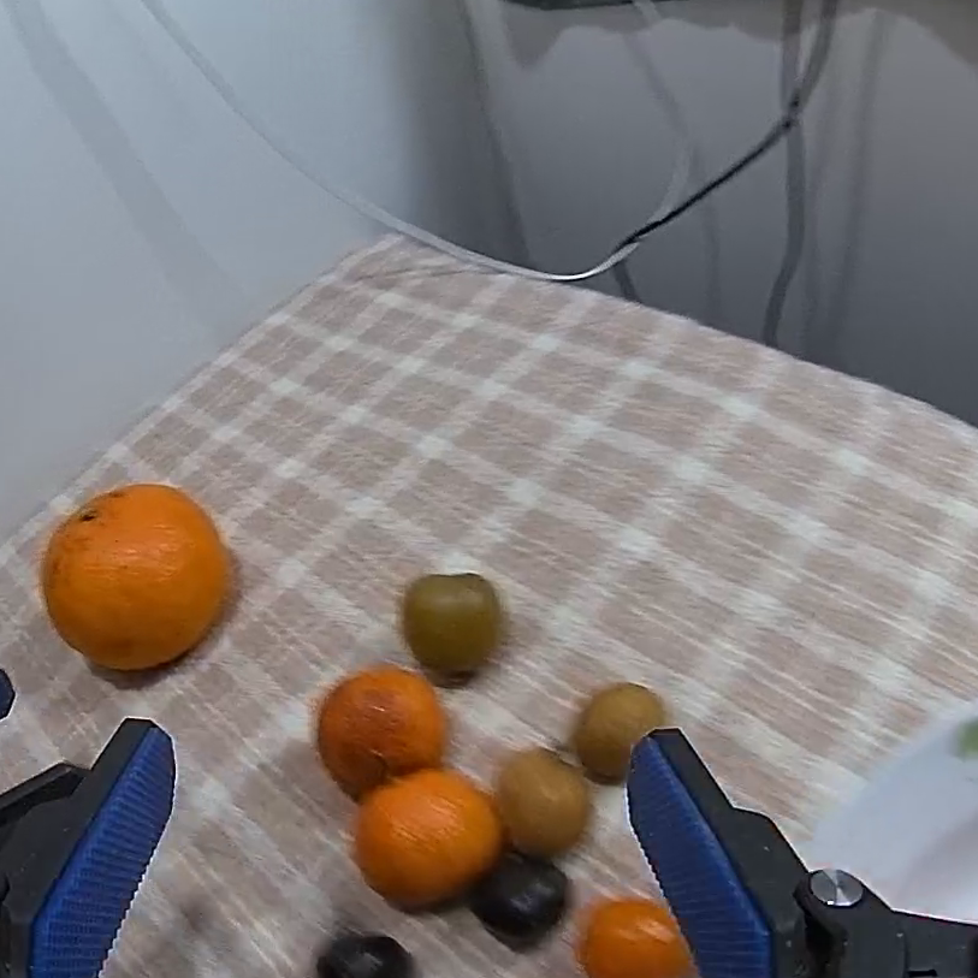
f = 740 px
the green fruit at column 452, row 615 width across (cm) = 3.1
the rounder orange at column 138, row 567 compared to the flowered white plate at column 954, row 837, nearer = flowered white plate
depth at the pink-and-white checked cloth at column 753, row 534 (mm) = 230
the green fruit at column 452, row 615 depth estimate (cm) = 22.1
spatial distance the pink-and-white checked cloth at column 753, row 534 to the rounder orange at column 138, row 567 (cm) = 20.9
